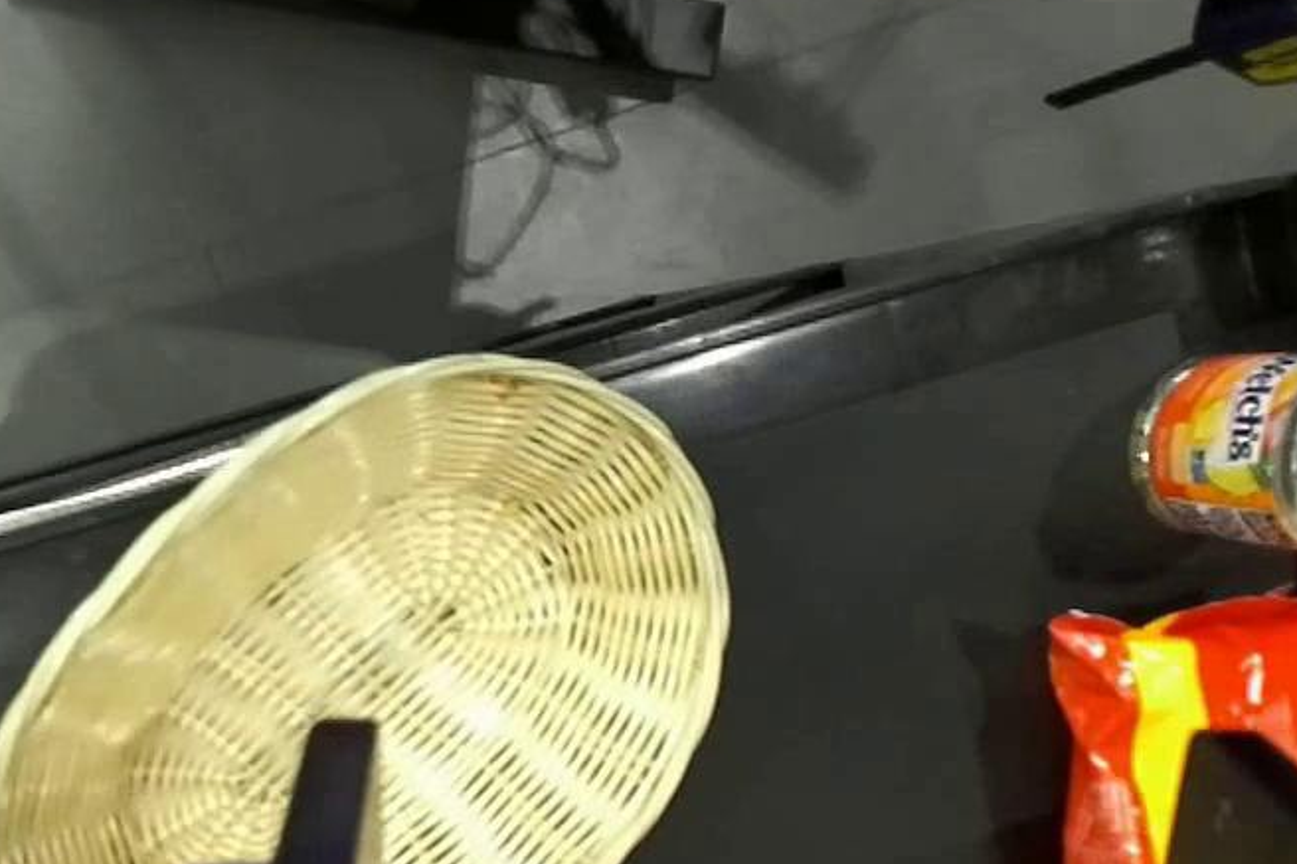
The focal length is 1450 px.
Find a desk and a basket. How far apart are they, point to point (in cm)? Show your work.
Desk: at (870, 661), depth ≈ 49.0 cm
Basket: at (453, 619), depth ≈ 45.6 cm
Gap in the image plane ≈ 14.0 cm
Depth gap = 49.0 - 45.6 = 3.4 cm
Straight-line distance = √(gap in the image plane² + depth gap²) = √(14.0² + 3.4²) = 14.4 cm
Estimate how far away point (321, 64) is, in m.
1.238
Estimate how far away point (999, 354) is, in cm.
48.7
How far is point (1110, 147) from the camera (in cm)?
138.2
